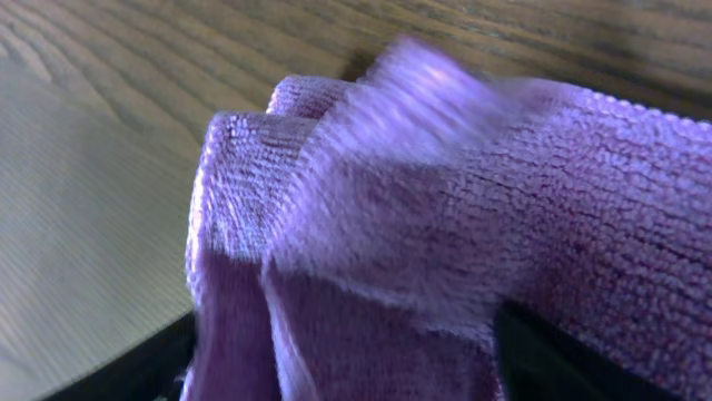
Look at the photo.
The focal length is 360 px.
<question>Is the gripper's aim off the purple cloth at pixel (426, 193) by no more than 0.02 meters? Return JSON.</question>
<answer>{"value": false}</answer>
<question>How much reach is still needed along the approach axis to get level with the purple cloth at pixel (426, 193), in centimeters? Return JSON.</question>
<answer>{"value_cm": 1.4}</answer>
